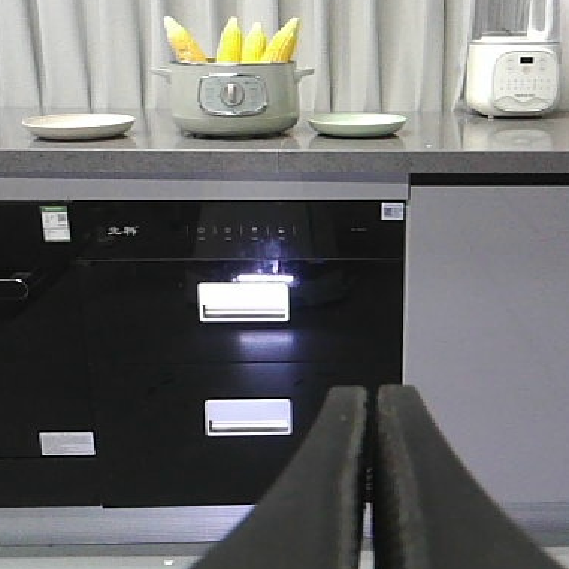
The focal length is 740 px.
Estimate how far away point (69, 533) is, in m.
1.493
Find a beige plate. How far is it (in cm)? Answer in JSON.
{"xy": [76, 127], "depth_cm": 130.4}
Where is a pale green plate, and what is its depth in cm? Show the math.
Position in the image: (359, 124)
Edge pixels: (309, 125), (403, 125)
Size in the image = 403 − 309 = 94 px
Real size ≈ 17.7 cm
Depth = focal length × real size / size in the image = 740 × 17.7 / 94 = 139.3 cm
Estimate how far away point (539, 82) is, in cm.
164.7
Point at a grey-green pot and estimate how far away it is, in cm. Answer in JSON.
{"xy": [233, 102], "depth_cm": 130.7}
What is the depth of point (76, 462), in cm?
143.1
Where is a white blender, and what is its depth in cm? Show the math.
Position in the image: (515, 41)
Edge pixels: (471, 32), (559, 33)
Size in the image = √((559 − 471)² + (33 − 32)²) = 88 px
Real size ≈ 21.4 cm
Depth = focal length × real size / size in the image = 740 × 21.4 / 88 = 180.0 cm
